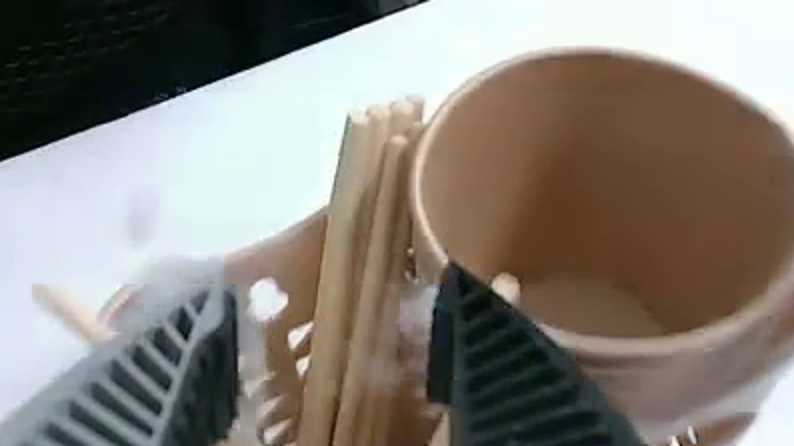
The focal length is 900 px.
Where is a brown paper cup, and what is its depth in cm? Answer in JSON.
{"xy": [651, 205], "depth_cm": 21.5}
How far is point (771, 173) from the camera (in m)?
0.181
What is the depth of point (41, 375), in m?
0.378
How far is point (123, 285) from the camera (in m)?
0.403
